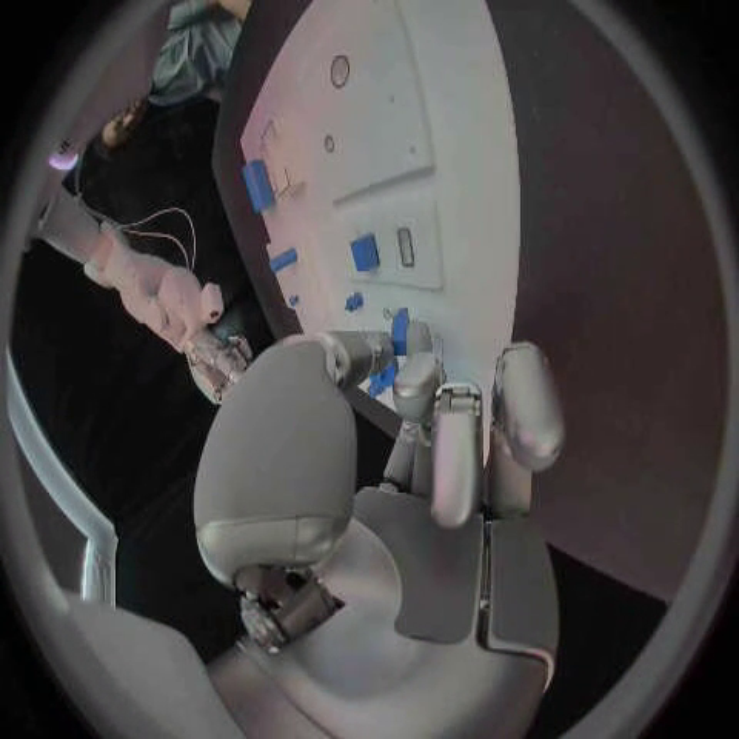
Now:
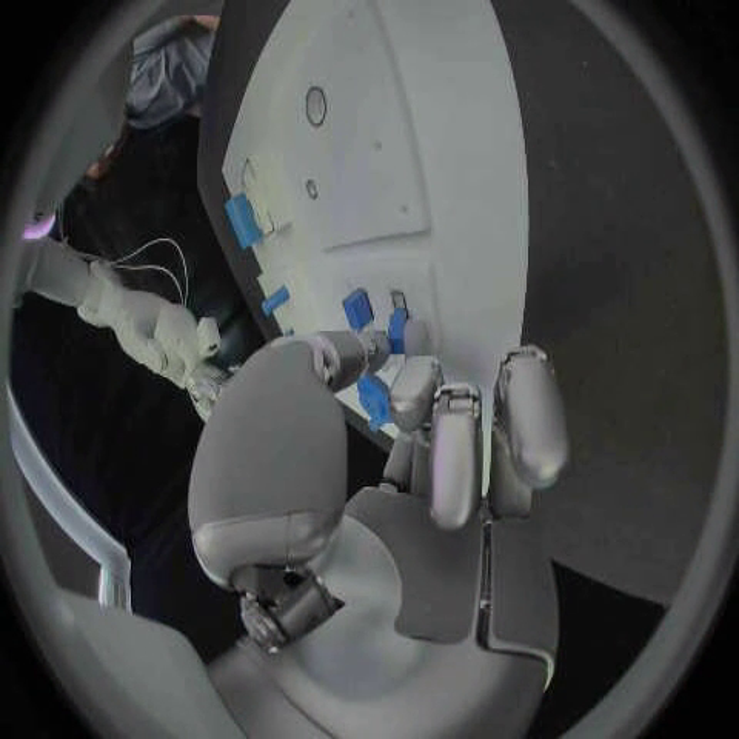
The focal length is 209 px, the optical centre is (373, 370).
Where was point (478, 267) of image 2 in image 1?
[477, 200]
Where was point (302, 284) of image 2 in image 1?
[311, 242]
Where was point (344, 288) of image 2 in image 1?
[352, 236]
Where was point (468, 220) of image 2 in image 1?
[468, 159]
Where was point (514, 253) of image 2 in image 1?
[509, 184]
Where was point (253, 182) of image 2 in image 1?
[273, 143]
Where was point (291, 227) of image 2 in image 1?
[306, 184]
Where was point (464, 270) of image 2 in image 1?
[465, 204]
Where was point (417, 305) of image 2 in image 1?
[422, 244]
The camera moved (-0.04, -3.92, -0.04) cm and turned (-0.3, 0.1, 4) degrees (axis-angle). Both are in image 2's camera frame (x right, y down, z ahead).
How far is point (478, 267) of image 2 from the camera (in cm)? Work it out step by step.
Same point in image 1: (477, 200)
Lens distortion: too large to triangulate
Depth by eye: about 9.6 cm
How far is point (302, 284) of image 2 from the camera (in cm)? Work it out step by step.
Same point in image 1: (311, 242)
Lens distortion: too large to triangulate
Depth by eye: about 23.3 cm
